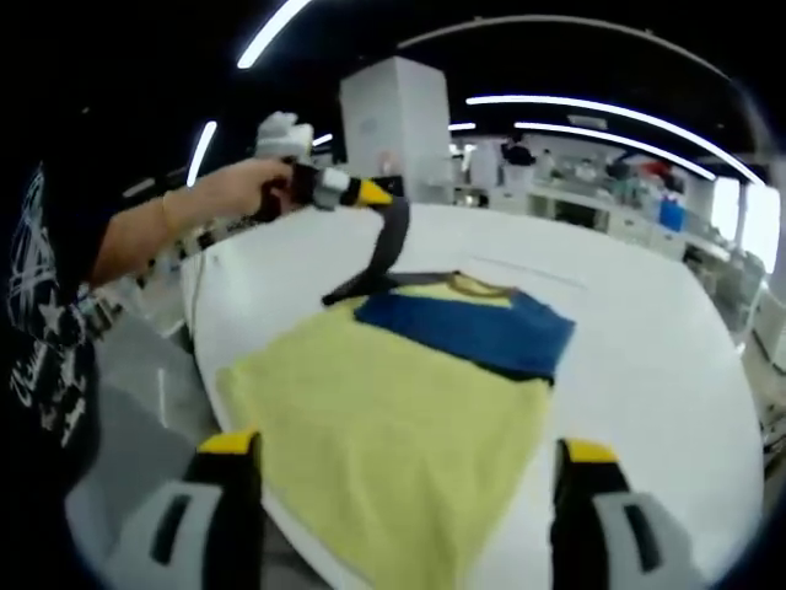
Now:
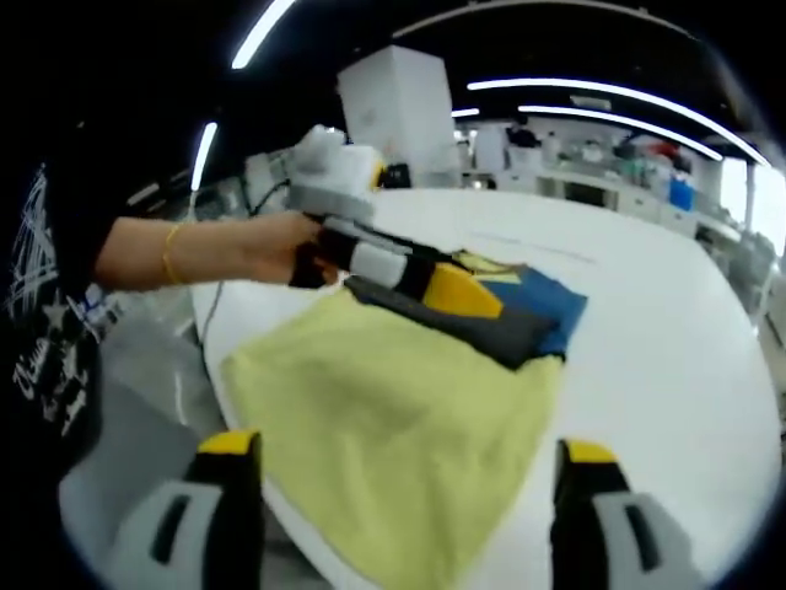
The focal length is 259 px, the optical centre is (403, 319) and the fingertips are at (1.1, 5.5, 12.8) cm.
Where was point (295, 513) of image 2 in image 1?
[294, 521]
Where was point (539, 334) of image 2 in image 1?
[528, 358]
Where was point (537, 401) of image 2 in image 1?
[526, 421]
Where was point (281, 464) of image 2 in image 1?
[279, 474]
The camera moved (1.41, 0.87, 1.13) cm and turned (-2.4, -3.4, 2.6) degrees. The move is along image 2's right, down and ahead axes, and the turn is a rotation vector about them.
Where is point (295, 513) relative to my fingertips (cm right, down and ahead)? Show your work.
Match in image 1: (294, 521)
Lens distortion: too large to triangulate
Depth ≈ 14.5 cm
Right of the camera ≈ -8.3 cm
Down from the camera ≈ 14.9 cm
Offset = (right, down, depth) - fingertips = (-8.3, 14.9, 14.5) - (1.1, 5.5, 12.8) = (-9.4, 9.4, 1.7) cm
Between the fingers? no
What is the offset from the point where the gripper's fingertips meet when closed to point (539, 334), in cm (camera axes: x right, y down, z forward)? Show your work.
Match in image 1: (528, 358)
Lens distortion: small
With the camera's turn undone = (528, 358) rotated by (2.4, 3.4, -2.6) degrees = (548, 342)
Disparity in x = 548 - 539 = 9 px, too small to triangulate
Depth ≈ 25.2 cm
Right of the camera ≈ 14.7 cm
Down from the camera ≈ 1.6 cm
Offset = (right, down, depth) - fingertips = (14.7, 1.6, 25.2) - (1.1, 5.5, 12.8) = (13.6, -3.9, 12.4) cm
Between the fingers? no
